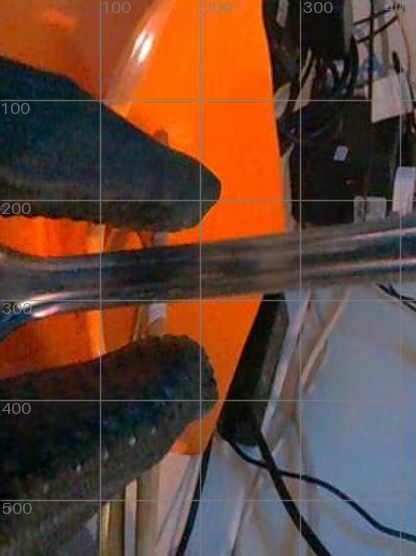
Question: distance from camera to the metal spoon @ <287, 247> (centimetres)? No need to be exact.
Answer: 9 cm.

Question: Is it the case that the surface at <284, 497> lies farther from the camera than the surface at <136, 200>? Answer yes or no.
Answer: Yes.

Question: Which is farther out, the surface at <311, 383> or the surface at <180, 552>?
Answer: The surface at <311, 383>.

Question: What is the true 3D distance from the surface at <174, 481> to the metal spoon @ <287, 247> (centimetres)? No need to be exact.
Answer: 34 cm.

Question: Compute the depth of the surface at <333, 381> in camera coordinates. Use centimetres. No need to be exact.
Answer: 50 cm.

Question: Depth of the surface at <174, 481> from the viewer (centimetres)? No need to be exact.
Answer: 39 cm.

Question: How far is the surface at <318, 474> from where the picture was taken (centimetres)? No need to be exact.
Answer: 43 cm.

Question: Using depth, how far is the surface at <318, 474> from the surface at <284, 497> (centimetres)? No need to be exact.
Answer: 7 cm.

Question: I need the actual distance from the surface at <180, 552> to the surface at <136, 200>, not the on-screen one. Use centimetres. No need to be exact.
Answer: 37 cm.

